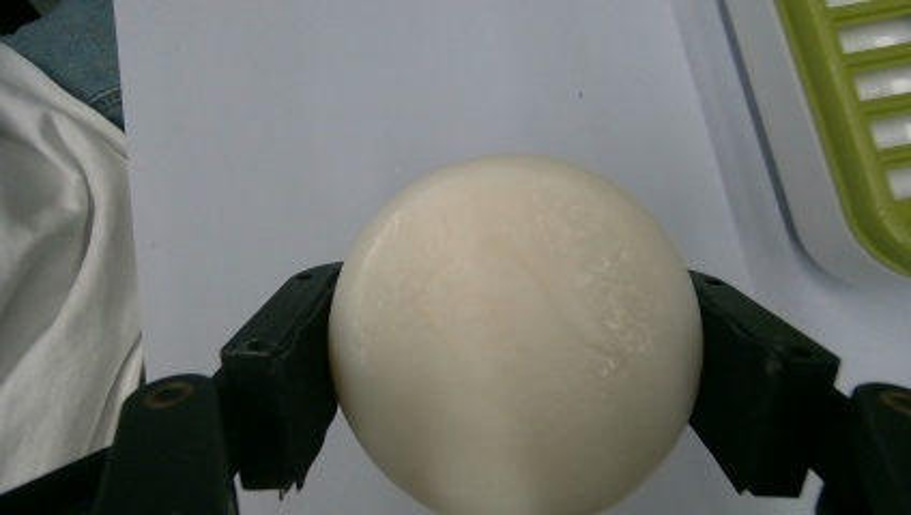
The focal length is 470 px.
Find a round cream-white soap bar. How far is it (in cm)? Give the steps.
Position in the image: (516, 327)
Endpoints: (331, 334), (699, 334)
Size in pixels = 699 - 331 = 368 px
True size ≈ 6.0 cm
Depth = focal length · true size / size in pixels = 470 · 6.0 / 368 = 7.7 cm
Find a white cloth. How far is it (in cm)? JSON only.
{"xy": [71, 355], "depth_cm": 22.6}
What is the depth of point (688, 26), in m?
0.17
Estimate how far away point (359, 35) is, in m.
0.17
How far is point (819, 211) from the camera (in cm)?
13.4
